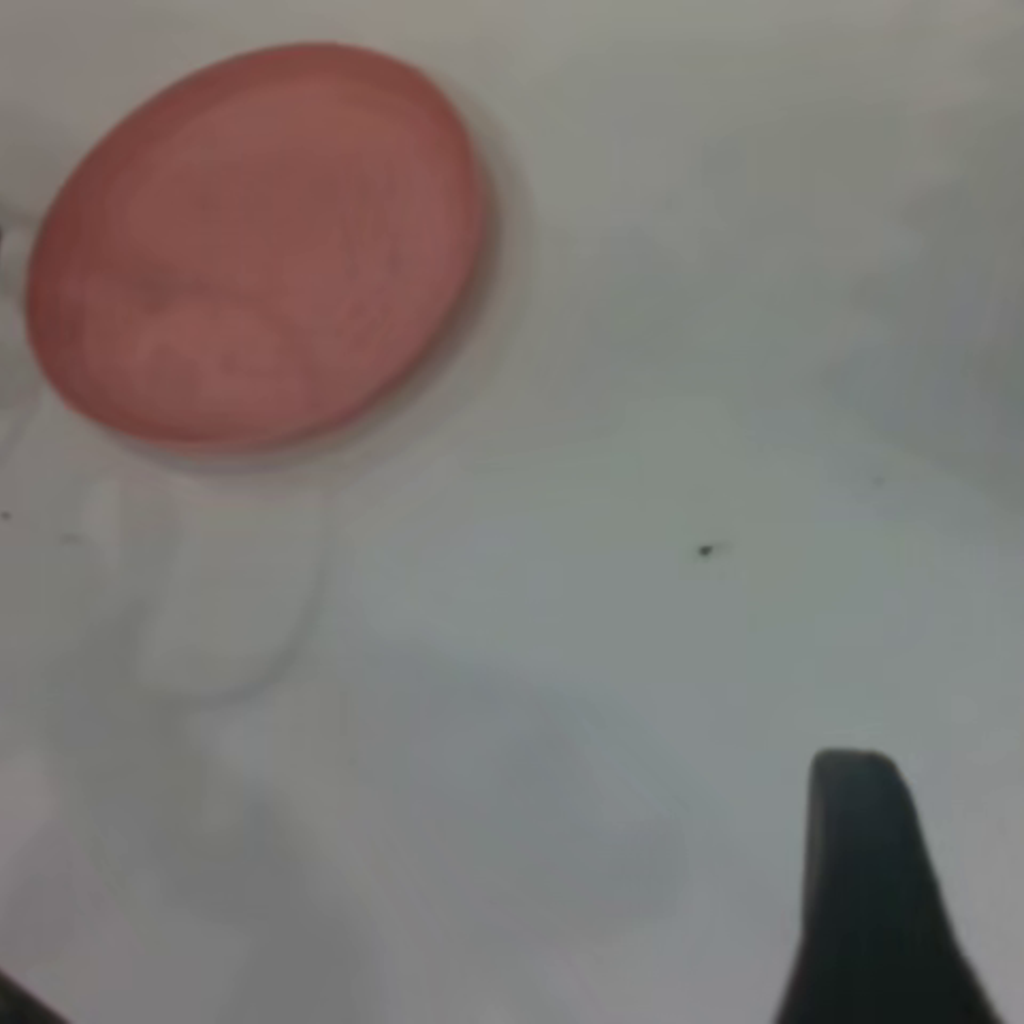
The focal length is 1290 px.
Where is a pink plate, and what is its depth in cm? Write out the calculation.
Location: (257, 254)
Edges: (55, 389), (460, 119)
Size in pixels = √((460 − 55)² + (389 − 119)²) = 487 px
Physical size ≈ 20.5 cm
Distance = focal length × physical size / size in pixels = 1290 × 20.5 / 487 = 54.3 cm
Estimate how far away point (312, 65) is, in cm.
59.6
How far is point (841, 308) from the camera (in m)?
0.49
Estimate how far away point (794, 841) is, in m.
0.41
